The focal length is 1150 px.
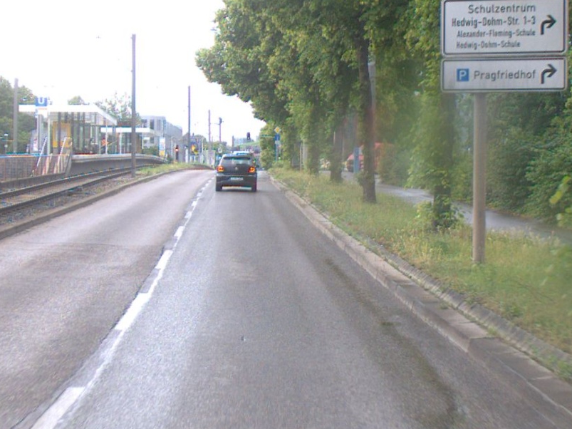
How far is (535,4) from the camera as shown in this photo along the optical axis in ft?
50.3

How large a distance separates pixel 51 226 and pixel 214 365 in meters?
15.7

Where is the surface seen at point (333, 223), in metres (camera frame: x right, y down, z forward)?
(1.05, 0.18, 25.17)

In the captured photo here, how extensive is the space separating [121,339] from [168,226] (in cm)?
1462

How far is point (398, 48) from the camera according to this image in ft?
112

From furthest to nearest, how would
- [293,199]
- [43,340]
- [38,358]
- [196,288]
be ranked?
[293,199] → [196,288] → [43,340] → [38,358]

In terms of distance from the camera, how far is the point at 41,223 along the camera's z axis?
24.8m

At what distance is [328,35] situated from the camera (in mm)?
38878

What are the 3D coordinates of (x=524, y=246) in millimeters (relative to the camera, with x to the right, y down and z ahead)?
(3550, 460, 17083)

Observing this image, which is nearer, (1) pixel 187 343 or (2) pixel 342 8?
(1) pixel 187 343

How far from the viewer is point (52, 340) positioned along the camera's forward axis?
10353mm

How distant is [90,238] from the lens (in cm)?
2173

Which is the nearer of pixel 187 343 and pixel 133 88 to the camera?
pixel 187 343

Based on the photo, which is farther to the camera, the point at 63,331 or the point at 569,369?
the point at 63,331

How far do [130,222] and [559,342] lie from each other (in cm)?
1823

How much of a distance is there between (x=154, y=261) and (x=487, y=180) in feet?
61.1

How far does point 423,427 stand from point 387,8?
930 inches

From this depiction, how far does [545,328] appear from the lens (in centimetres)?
952

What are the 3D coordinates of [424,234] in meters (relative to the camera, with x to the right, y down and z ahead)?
(2.21, 0.31, 18.38)

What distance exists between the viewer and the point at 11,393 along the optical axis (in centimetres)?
783

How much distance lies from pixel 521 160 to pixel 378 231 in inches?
451

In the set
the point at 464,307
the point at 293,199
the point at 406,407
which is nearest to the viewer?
the point at 406,407

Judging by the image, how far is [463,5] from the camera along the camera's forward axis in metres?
15.6
